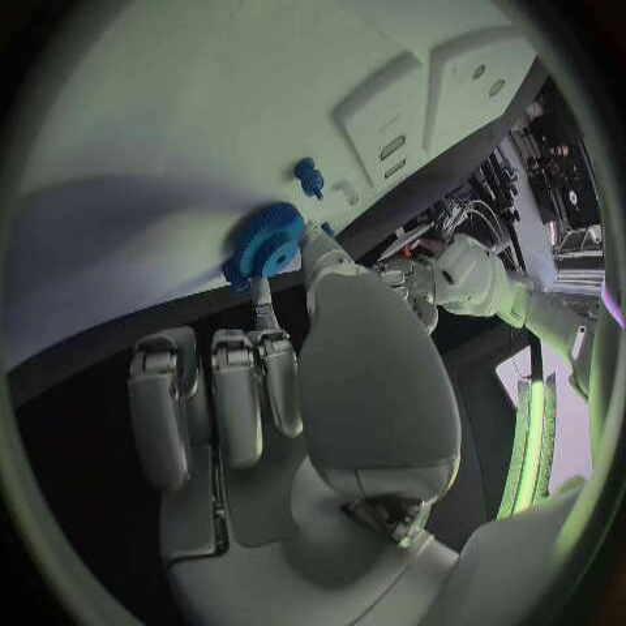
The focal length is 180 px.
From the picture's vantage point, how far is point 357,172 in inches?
5.09

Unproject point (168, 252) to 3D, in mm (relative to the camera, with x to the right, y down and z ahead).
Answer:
(-85, -30, 85)

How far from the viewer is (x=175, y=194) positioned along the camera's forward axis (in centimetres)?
5.9

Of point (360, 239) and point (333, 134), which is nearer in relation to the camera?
point (333, 134)

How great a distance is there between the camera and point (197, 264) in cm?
11.6

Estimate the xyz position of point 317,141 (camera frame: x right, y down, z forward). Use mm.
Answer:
(5, -78, 81)

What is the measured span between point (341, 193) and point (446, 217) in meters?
1.471

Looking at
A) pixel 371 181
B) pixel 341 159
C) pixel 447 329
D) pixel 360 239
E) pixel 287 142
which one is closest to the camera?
pixel 287 142

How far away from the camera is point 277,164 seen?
3.27 inches

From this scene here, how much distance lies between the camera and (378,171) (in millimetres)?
127

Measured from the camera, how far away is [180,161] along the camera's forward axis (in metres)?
0.048

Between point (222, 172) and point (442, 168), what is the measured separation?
1.065 ft

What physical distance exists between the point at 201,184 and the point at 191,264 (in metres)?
0.061

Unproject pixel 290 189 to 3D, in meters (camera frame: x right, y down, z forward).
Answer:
(-0.012, -0.068, 0.109)

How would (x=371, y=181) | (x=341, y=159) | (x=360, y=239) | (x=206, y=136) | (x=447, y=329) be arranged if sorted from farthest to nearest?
1. (x=447, y=329)
2. (x=360, y=239)
3. (x=371, y=181)
4. (x=341, y=159)
5. (x=206, y=136)

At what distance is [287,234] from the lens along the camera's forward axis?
125 mm

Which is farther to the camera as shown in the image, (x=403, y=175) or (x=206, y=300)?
(x=206, y=300)

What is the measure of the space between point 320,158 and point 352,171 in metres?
0.045

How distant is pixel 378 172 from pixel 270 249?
109mm

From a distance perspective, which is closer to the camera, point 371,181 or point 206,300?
point 371,181

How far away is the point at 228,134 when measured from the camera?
0.053m

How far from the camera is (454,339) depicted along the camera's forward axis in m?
2.146
